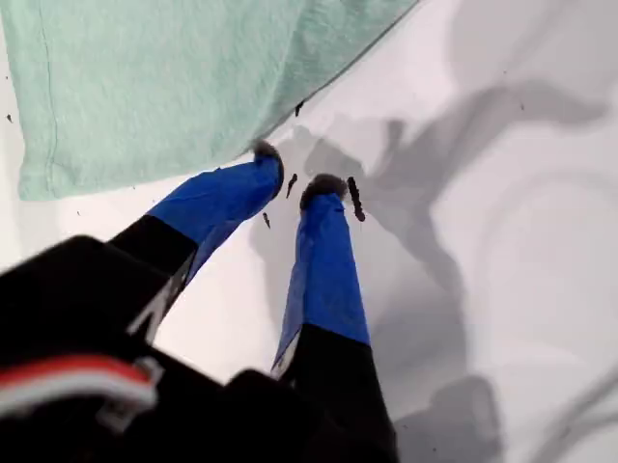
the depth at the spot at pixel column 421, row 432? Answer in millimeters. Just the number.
178

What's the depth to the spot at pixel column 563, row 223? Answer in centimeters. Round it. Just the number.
14

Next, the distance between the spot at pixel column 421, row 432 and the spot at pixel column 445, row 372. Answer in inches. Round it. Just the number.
1

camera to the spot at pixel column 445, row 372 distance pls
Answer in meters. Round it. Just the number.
0.17

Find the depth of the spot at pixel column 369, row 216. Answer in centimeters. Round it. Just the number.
17

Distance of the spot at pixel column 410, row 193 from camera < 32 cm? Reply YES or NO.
YES

